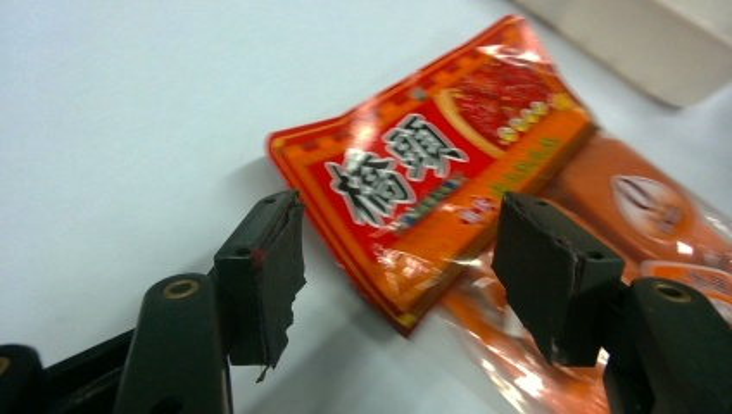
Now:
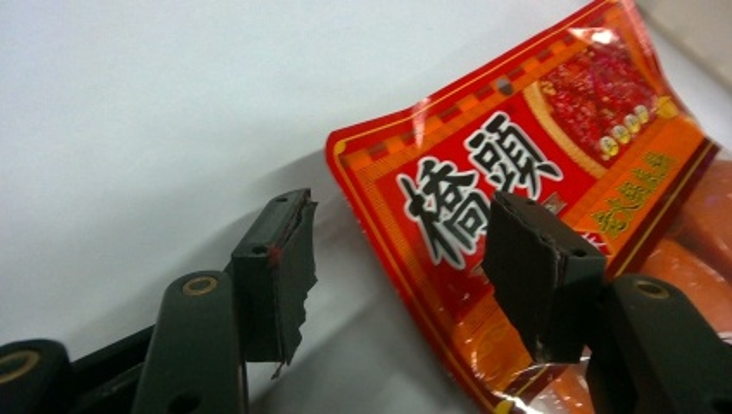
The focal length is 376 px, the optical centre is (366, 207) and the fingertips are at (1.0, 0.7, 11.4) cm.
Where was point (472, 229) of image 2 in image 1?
[388, 198]
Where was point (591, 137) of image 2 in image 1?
[490, 127]
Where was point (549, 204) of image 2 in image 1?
[454, 179]
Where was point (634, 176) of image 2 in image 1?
[527, 155]
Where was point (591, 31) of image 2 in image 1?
[494, 47]
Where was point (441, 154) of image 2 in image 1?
[364, 147]
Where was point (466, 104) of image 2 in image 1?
[386, 109]
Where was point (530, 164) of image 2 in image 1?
[438, 151]
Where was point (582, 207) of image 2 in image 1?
[482, 181]
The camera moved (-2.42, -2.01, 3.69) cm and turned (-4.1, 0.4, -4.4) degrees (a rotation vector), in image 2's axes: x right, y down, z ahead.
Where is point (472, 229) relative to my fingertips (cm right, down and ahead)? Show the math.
In image 1: (388, 198)
Lens distortion: small
With the camera's turn undone = (388, 198) rotated by (4.1, -0.4, 4.4) degrees = (387, 173)
Disparity in x = 387 - 472 = -85 px
Pixels from centre = 387 - 366 = 21 px
Depth = (focal length * move right - pixels from centre * move ahead) / disparity = (376 * (-2.42) - 21 * 3.69) / (-85) = (-909.92 - 77.49) / (-85) = -987.41 / (-85) = 11.6 cm
Right of the camera = (x - centre x) * depth / focal length = (472 - 366) * 11.6 / 376 = 3.3 cm
Down from the camera = (y - centre y) * depth / focal length = (229 - 207) * 11.6 / 376 = 0.7 cm
From the fingertips = (right, down, depth) - fingertips = (3.3, 0.7, 11.6) - (1.0, 0.7, 11.4) = (2.3, 0.0, 0.2) cm
Between the fingers? maybe
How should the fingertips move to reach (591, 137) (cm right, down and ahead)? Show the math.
In image 1: (490, 127)
Lens distortion: small
With the camera's turn undone = (490, 127) rotated by (4.1, -0.4, 4.4) degrees = (496, 109)
Disparity in x = 496 - 591 = -95 px
Pixels from centre = 496 - 366 = 130 px
Depth = (focal length * move right - pixels from centre * move ahead) / disparity = (376 * (-2.42) - 130 * 3.69) / (-95) = (-909.92 - 479.7) / (-95) = -1389.62 / (-95) = 14.6 cm
Right of the camera = (x - centre x) * depth / focal length = (591 - 366) * 14.6 / 376 = 8.7 cm
Down from the camera = (y - centre y) * depth / focal length = (137 - 207) * 14.6 / 376 = -2.7 cm
From the fingertips = (right, down, depth) - fingertips = (8.7, -2.7, 14.6) - (1.0, 0.7, 11.4) = (7.7, -3.4, 3.2) cm
Between the fingers? no
